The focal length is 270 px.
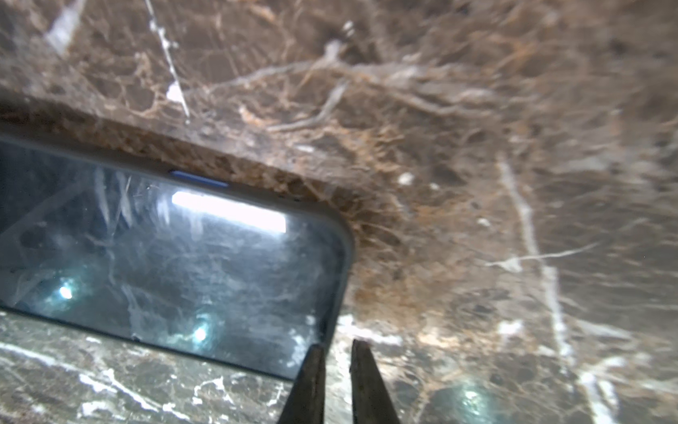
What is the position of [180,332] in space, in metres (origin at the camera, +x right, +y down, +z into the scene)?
(-0.062, 0.044, 0.107)

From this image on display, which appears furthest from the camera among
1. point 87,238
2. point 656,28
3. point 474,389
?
point 474,389

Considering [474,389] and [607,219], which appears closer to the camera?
[607,219]

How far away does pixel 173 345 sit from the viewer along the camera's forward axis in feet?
0.361

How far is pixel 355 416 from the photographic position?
0.082 m

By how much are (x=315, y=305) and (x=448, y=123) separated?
0.229 ft

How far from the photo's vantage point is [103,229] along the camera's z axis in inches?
3.56

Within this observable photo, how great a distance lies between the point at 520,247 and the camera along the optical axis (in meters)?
0.088

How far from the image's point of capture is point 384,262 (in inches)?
3.77

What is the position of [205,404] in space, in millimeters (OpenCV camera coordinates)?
(-68, 91, 140)

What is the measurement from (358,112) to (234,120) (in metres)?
0.037

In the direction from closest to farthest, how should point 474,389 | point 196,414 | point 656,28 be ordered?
point 656,28, point 474,389, point 196,414

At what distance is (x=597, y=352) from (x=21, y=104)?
216 mm

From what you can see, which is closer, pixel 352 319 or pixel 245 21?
pixel 245 21

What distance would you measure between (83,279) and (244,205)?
71 mm

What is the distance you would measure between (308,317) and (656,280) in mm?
116

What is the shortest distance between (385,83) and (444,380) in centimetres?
11.2

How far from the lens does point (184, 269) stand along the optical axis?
9.5cm

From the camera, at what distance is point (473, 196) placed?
3.27 inches

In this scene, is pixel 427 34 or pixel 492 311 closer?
pixel 427 34

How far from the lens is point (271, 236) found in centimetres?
8.7

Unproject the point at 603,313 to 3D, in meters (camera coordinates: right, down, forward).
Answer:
(0.092, 0.033, 0.095)

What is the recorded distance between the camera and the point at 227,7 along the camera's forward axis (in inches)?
2.74
